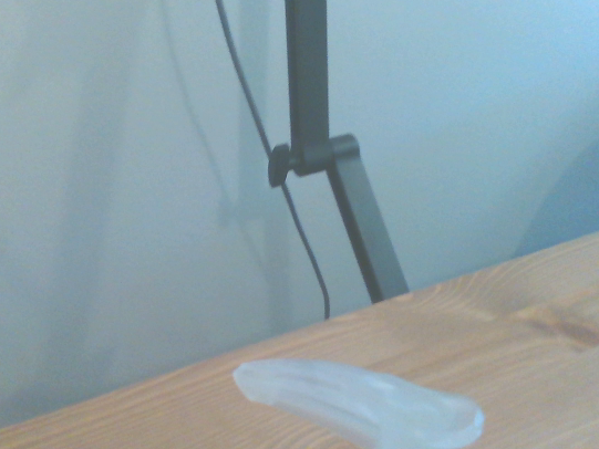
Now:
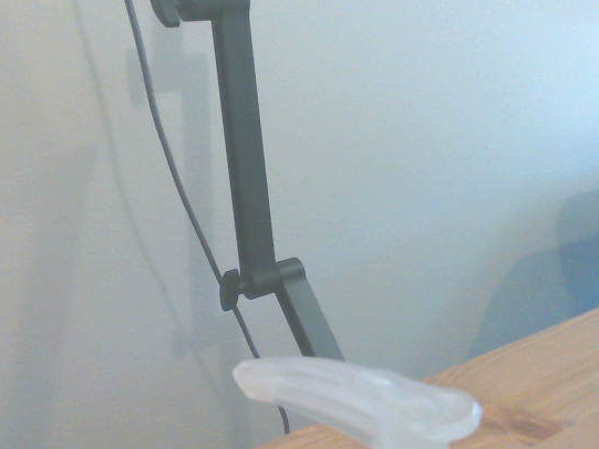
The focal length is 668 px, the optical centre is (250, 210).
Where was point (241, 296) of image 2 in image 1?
[291, 173]
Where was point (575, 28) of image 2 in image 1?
out of view
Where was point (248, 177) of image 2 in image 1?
[308, 43]
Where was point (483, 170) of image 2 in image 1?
[567, 49]
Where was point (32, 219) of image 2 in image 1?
[77, 73]
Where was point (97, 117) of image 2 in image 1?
out of view
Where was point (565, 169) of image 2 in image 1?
out of view
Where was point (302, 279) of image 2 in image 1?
[356, 158]
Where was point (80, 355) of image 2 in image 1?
[124, 215]
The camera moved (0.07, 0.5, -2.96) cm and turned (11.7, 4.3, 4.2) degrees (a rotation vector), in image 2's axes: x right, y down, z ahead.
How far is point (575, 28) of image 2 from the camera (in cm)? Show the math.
Match in image 1: out of view, so can't triangulate
Estimated depth ≈ 91.1 cm
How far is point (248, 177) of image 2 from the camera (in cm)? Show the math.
Match in image 1: (308, 43)
Lens distortion: small
Without the rotation = (308, 43) rotated by (-11.7, -4.3, -4.2) degrees = (250, 181)
Disparity in y = 181 − 177 = 4 px, too small to triangulate
Estimated depth ≈ 53.3 cm
